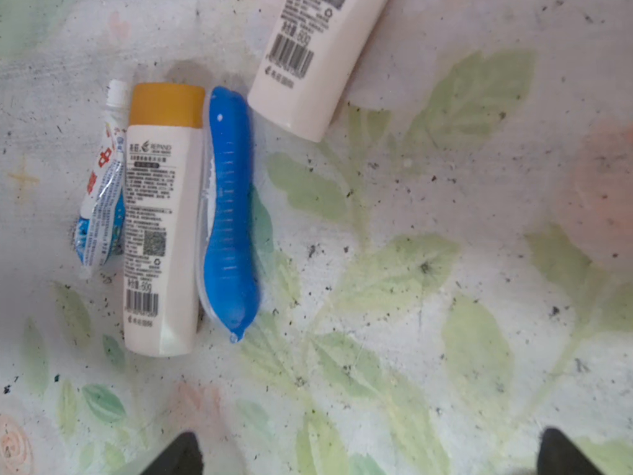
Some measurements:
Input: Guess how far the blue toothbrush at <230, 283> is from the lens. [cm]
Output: 19.0 cm.
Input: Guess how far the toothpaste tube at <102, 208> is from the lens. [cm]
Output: 22.0 cm.
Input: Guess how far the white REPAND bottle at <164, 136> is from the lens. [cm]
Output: 19.1 cm.
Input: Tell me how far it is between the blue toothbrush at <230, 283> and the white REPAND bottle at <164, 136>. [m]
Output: 0.070 m.
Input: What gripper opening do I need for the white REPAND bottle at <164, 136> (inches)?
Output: 1.3 in.
